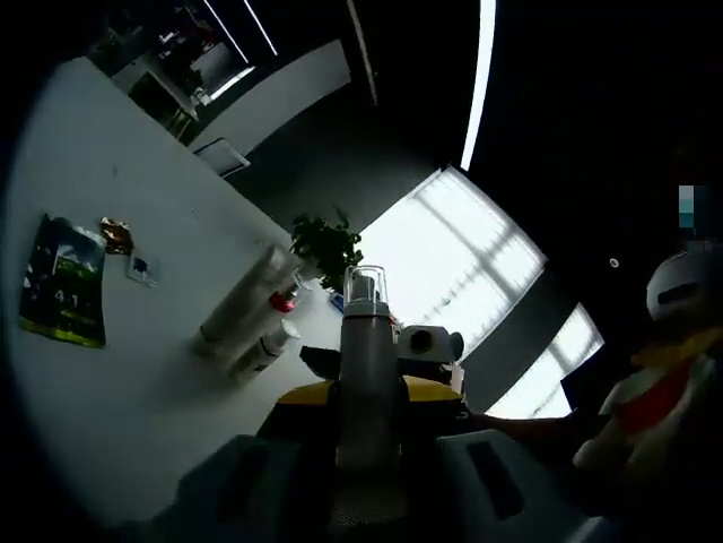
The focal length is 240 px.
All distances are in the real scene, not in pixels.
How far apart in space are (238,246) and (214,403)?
0.538m

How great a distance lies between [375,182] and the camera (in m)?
2.792

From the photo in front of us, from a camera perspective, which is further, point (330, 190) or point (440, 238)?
point (330, 190)

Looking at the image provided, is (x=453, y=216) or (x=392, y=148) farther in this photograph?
(x=392, y=148)

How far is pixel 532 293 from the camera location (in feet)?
7.015

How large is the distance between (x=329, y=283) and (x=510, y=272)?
211.2cm

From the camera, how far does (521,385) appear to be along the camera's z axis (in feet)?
6.382

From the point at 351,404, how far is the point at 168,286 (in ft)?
1.114

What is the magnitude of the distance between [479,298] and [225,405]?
2486mm

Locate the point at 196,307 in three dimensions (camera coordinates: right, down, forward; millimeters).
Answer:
(-269, 58, 304)

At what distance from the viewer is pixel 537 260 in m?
2.237

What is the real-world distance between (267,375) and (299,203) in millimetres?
2808

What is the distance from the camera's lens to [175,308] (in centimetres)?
25.7

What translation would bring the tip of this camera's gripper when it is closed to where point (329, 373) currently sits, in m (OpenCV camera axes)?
(-0.030, 0.041, 0.071)

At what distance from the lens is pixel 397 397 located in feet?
0.330

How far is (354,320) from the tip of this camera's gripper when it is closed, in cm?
2.4

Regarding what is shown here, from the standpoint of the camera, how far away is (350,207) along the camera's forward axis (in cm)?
276.9

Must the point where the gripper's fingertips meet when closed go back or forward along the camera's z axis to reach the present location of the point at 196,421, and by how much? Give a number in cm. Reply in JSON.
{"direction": "forward", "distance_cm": 4.1}

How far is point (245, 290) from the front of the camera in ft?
0.797

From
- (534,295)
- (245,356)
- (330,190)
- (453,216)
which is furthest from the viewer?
(330,190)

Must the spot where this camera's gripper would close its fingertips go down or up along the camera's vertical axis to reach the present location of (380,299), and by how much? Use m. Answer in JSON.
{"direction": "up", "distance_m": 0.034}

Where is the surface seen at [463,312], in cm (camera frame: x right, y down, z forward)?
(100.6, 43.6, 230.1)

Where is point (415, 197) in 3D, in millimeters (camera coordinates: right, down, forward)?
(582, -874, 2724)

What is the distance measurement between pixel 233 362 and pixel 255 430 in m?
0.111

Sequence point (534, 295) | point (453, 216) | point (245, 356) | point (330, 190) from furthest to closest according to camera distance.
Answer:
point (330, 190) → point (453, 216) → point (534, 295) → point (245, 356)

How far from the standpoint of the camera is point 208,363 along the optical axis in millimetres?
250

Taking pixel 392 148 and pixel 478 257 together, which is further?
pixel 392 148
